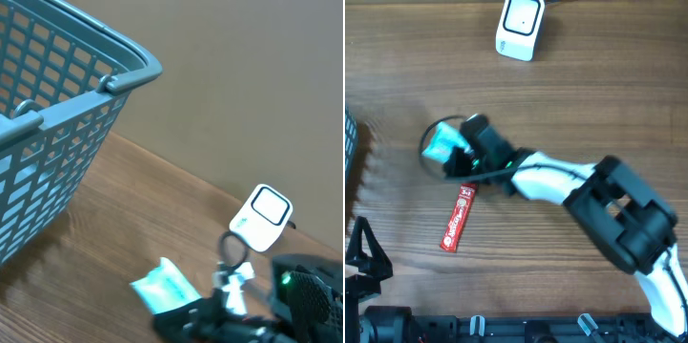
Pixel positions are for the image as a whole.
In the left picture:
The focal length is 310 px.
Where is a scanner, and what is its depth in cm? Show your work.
Position in the image: (264, 218)
Opposite edges: (244, 205), (281, 232)
Size in the image = √((281 − 244)² + (232 − 205)²) = 46 px
Real size ≈ 8.7 cm
Distance = focal length × real size / size in the image = 310 × 8.7 / 46 = 58.6 cm
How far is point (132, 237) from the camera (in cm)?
52.4
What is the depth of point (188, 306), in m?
0.384
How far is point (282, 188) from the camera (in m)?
0.729
